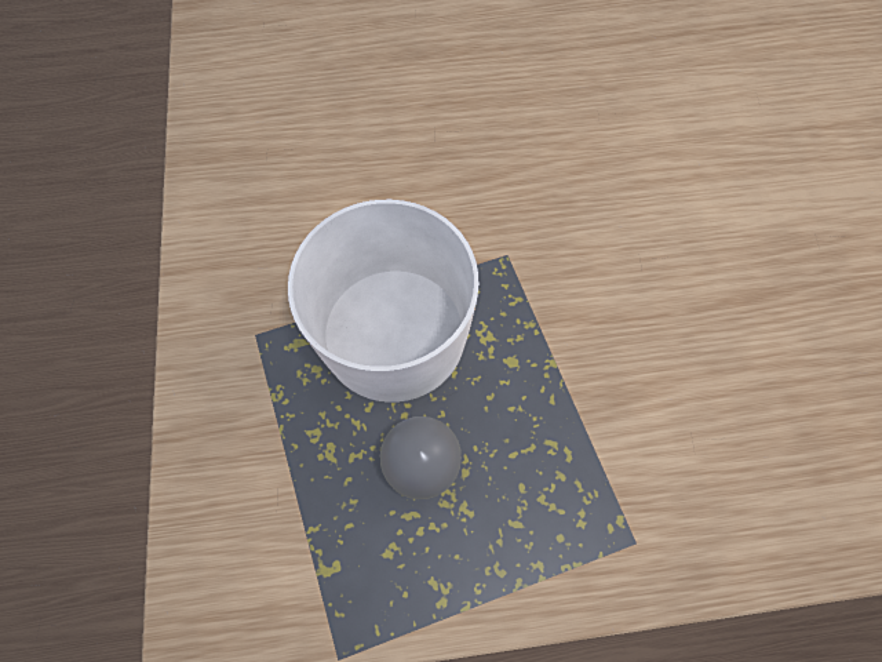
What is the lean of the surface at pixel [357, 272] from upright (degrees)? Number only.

5

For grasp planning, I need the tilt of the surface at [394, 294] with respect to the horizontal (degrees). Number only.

0

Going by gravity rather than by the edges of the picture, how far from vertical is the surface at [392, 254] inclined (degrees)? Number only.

4

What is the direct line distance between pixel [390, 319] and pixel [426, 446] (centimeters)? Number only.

15.2

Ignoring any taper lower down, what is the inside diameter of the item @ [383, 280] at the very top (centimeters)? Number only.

14.1

